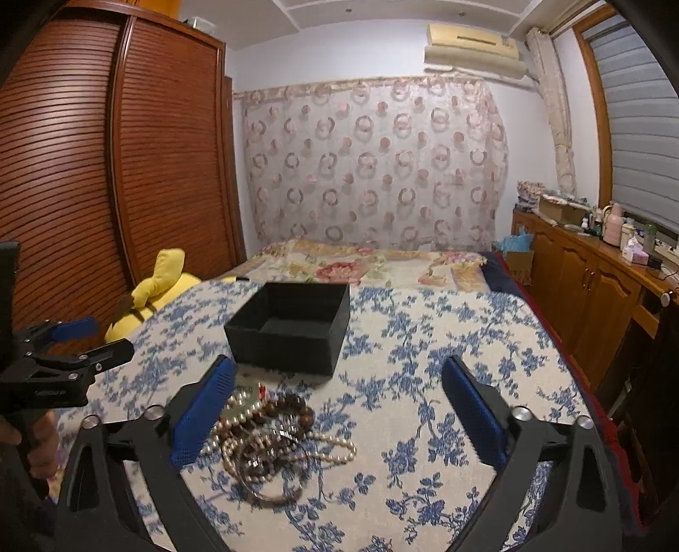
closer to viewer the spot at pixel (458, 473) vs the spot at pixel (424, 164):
The spot at pixel (458, 473)
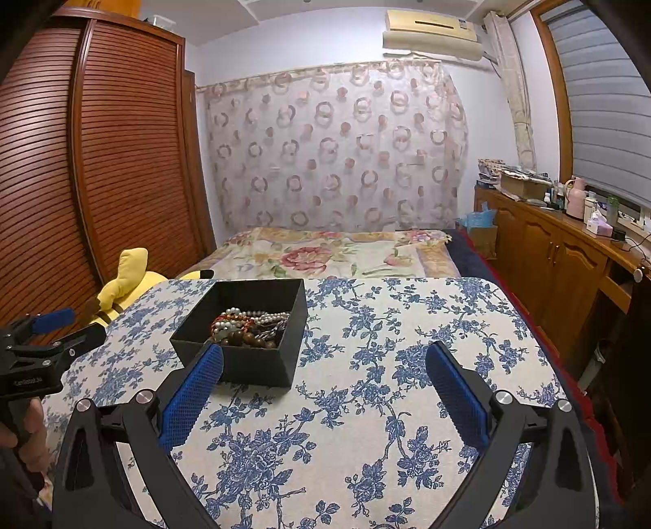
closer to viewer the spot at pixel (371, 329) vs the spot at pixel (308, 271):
The spot at pixel (371, 329)
